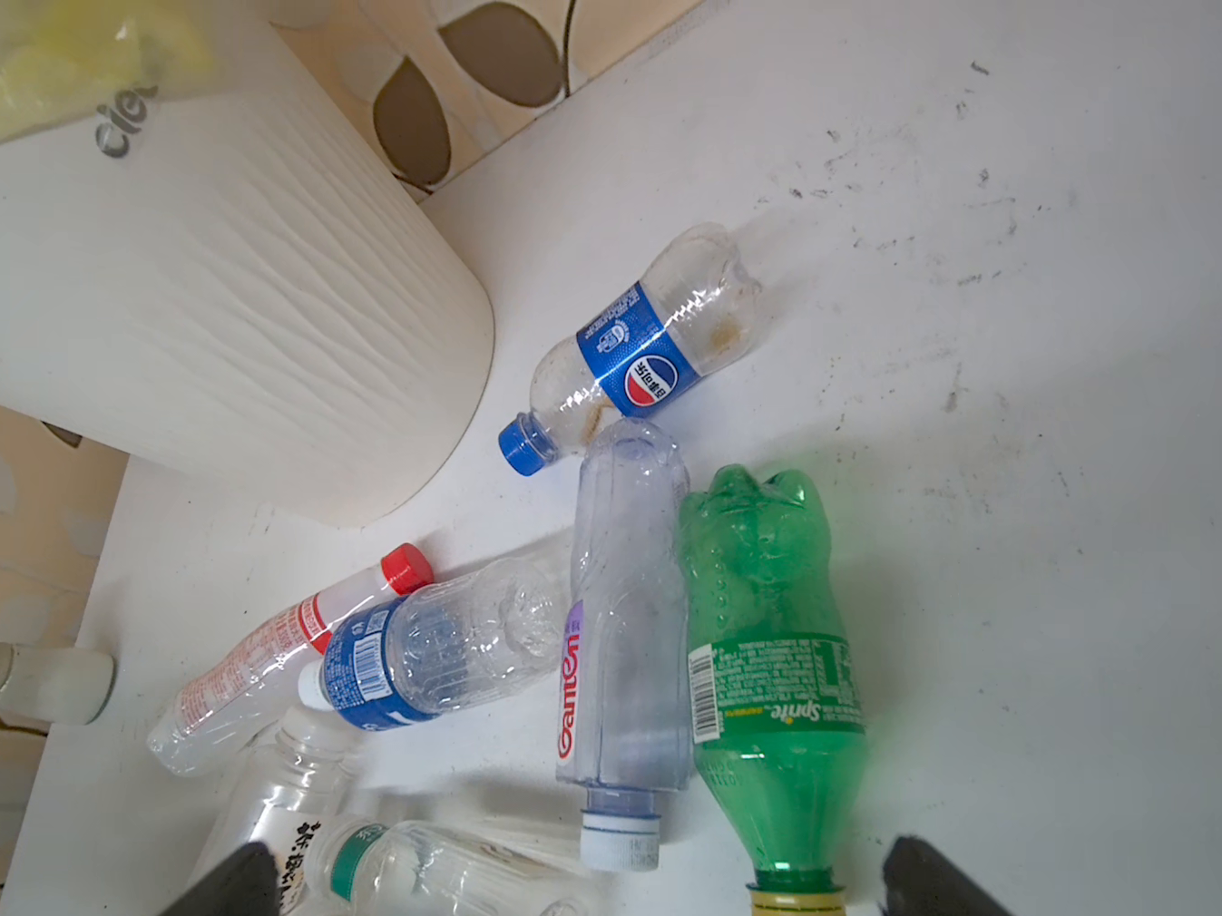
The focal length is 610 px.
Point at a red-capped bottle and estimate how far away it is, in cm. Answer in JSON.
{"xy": [295, 640], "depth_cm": 37.1}
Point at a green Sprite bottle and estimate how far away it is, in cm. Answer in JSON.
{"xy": [776, 660], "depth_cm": 20.7}
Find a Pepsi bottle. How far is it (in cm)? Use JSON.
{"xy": [641, 347], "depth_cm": 29.6}
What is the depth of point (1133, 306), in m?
0.239
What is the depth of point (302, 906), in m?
0.317
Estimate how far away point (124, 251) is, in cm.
25.5
